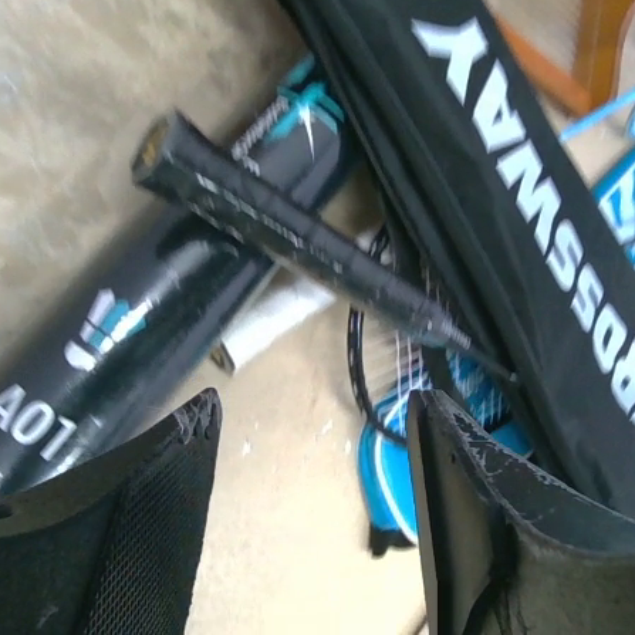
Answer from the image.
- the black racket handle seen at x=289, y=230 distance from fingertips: 11 cm
